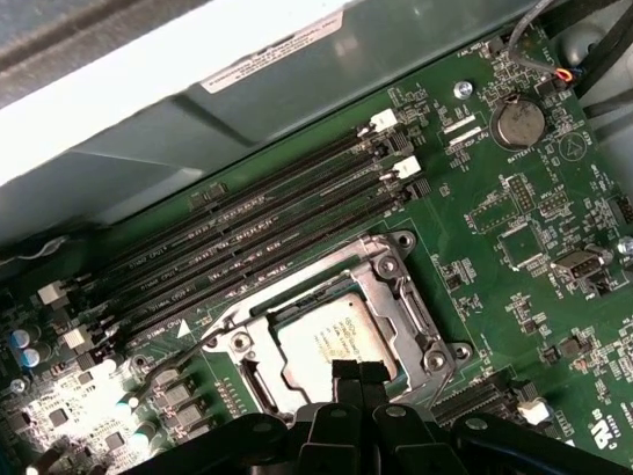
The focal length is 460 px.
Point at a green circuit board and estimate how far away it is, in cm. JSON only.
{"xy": [506, 217], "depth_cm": 20.0}
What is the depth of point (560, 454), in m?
0.09
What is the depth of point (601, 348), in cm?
20.4
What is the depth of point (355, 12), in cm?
9.0
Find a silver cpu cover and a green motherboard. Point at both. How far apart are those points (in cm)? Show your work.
Silver cpu cover: at (350, 306), depth ≈ 19.1 cm
Green motherboard: at (468, 162), depth ≈ 19.9 cm
Difference in the image plane ≈ 8.0 cm
Depth difference = 19.9 − 19.1 = 0.8 cm
Total distance = √(difference in the image plane² + depth difference²) = √(8.0² + 0.8²) = 8.0 cm
